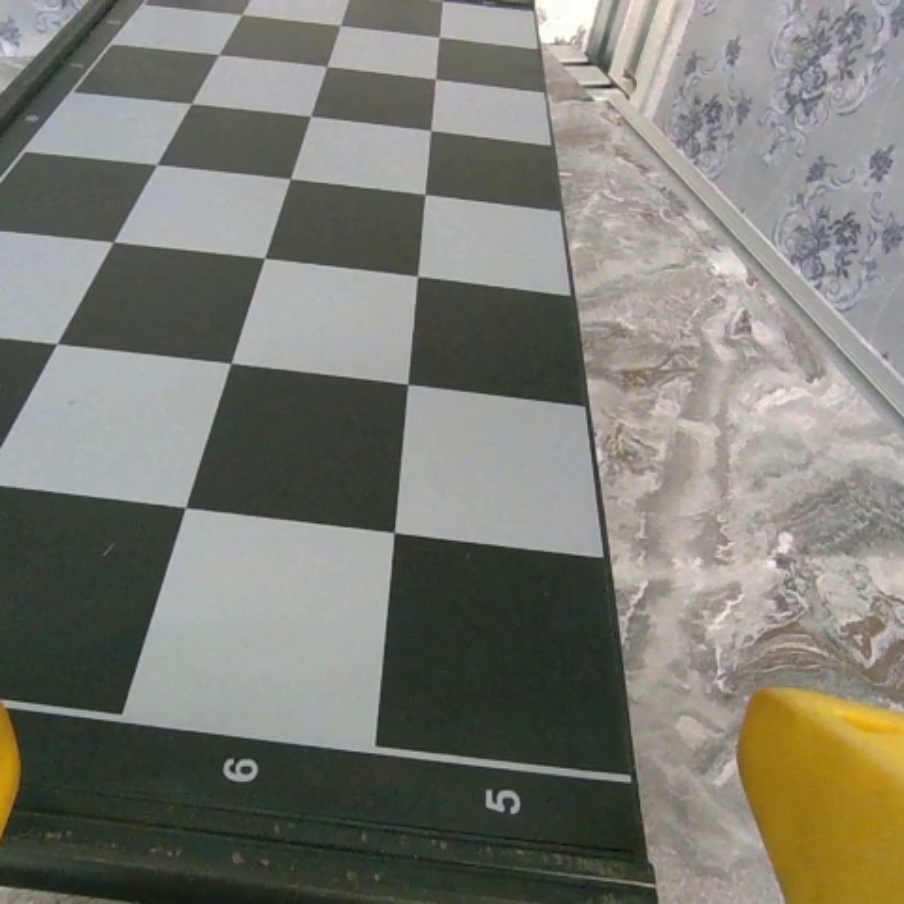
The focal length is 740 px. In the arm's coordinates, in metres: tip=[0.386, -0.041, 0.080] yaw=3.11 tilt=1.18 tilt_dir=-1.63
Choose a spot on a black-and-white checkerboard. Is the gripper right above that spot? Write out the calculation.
Black-and-white checkerboard: at (204, 441)
Spot straight below the gripper: (371, 787)
Gap right in the picture ≈ -0.033 m
Gap up in the picture ≈ 0.066 m
Picture right, in the arm's axes = (cos(yaw), sin(yaw)) = (cos(3.11), sin(3.11)) = (-1.000, 0.032)
Picture up, in the arm's axes = (-sin(yaw), cos(yaw)) = (-0.032, -1.000)
Move = gap right × picture right + gap up × picture up = -0.033 × (-1.000, 0.032) + 0.066 × (-0.032, -1.000) = (0.031, -0.067) m
Target = tip + move = (0.386, -0.041) + (0.031, -0.067) = (0.417, -0.108) m
Length of the move = √(0.031² + (-0.067)²) = 0.074 m
Lined up (within 0.02 m)? 0.074 ≥ 0.02, so no
